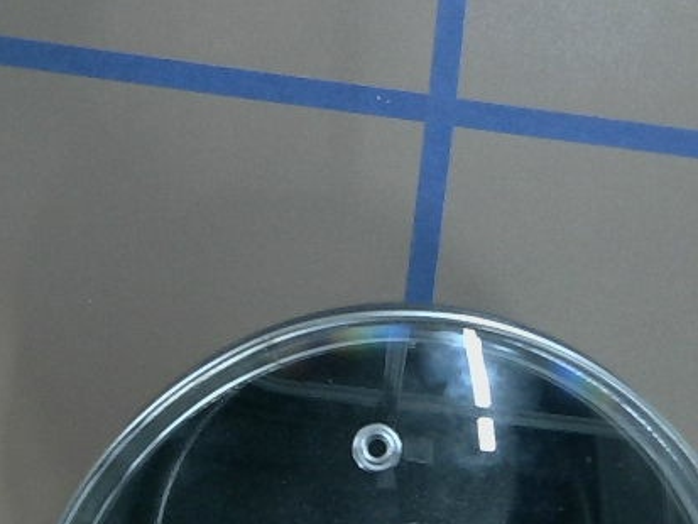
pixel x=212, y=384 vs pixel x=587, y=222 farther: pixel x=587, y=222
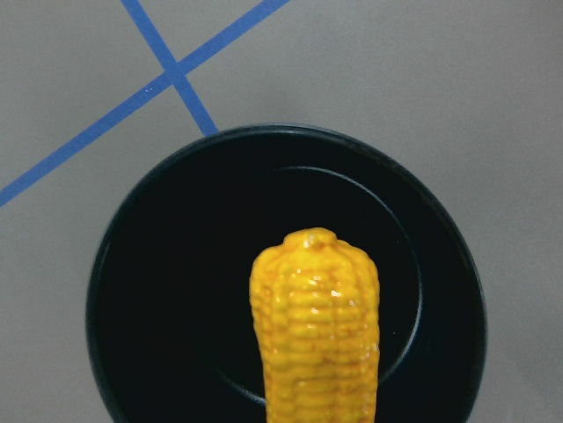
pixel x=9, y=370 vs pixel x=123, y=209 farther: pixel x=9, y=370
